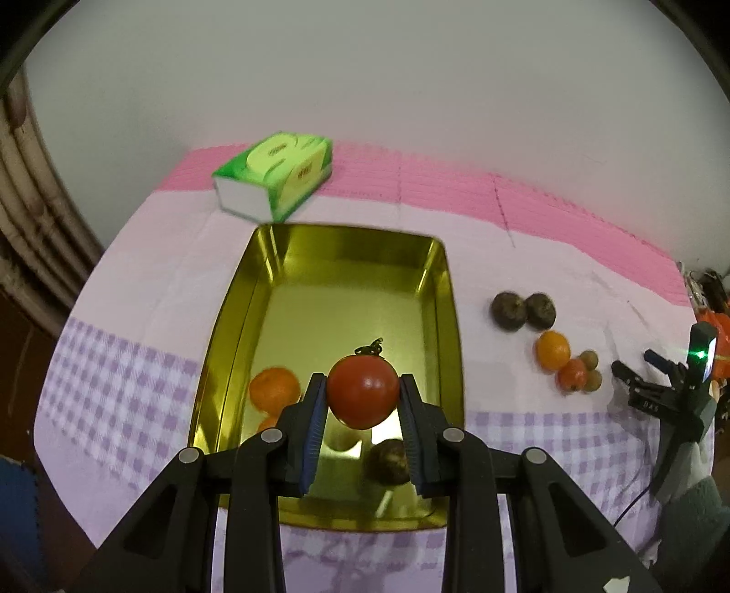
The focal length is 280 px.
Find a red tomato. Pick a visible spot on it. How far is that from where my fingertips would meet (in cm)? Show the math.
Where the fingertips would meet: pixel (362, 384), depth ~ 13.1 cm
Red tomato: pixel (362, 396), depth ~ 10.3 cm
Ahead = object depth - fingertip depth = 10.3 - 13.1 = -2.8 cm
Right of the fingertips ~ 0.0 cm
Down from the fingertips ~ -0.2 cm
Distance = sqrt(ahead**2 + right**2 + down**2) = sqrt((-2.8)**2 + 0.0**2 + (-0.2)**2) = 2.8 cm
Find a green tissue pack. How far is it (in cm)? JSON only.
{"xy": [273, 180], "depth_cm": 26.5}
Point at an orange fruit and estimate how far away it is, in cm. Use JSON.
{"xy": [273, 390], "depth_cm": 18.3}
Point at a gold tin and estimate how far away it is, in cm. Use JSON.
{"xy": [445, 292], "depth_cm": 23.0}
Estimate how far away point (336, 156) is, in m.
0.404
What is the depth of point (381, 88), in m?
0.326
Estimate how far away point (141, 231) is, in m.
0.301
